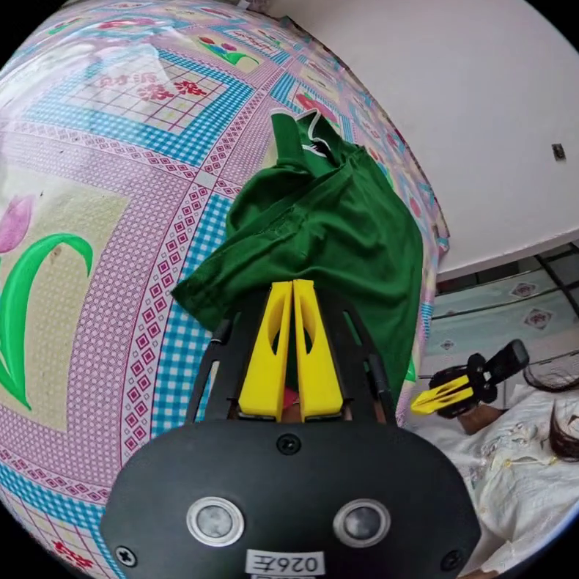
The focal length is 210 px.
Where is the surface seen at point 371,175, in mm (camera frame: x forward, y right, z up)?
(461, 212, 295)

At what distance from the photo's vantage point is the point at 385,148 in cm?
68.7

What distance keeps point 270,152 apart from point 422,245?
0.549 metres

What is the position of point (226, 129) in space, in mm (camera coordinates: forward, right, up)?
(215, -84, 209)

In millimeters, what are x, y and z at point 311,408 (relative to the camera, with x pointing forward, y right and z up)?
(63, 7, -40)

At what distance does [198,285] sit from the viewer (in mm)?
144

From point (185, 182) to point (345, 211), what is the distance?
22.8 centimetres

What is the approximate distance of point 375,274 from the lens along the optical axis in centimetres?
32.7

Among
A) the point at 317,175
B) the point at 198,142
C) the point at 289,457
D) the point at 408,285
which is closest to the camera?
the point at 289,457

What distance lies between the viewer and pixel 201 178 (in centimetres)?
18.2

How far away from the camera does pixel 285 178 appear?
0.221 metres

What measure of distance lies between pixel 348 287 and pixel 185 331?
0.665ft

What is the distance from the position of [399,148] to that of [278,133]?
1.113 metres

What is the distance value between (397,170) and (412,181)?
0.233 meters

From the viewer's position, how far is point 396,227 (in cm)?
44.7

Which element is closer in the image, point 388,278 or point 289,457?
point 289,457

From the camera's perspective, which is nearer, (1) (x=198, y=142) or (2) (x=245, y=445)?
(2) (x=245, y=445)

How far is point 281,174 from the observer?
0.215 m

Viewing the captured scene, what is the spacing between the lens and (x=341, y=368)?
2.95 inches

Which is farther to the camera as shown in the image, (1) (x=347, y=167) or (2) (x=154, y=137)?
(1) (x=347, y=167)

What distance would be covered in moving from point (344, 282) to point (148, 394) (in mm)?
240

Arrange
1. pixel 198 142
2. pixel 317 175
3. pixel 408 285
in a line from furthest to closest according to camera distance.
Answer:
1. pixel 408 285
2. pixel 317 175
3. pixel 198 142

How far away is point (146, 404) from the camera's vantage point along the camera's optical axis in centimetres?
11.2
